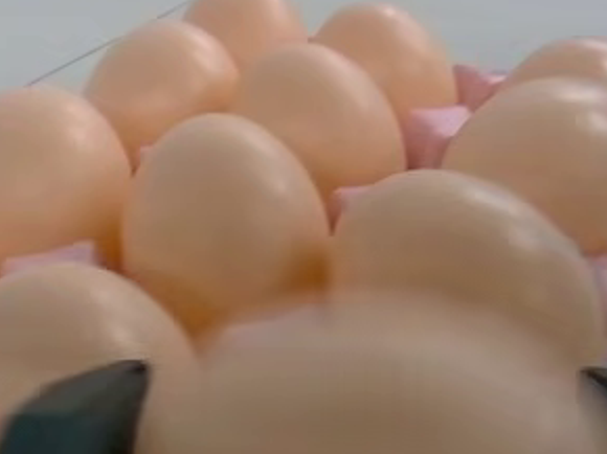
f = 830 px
Question: What's the spatial distance between point (9,247) and point (91,172), in centimetres?
Answer: 2 cm

Question: Distance of point (509,296) from the lens, in centimetres?
Answer: 12 cm

Question: I'm trying to tell which is farther from the camera, point (375,423) or point (296,49).
Answer: Point (296,49)

Question: What is the direct line distance between point (375,423) and point (361,36), in centimetres?
Answer: 14 cm

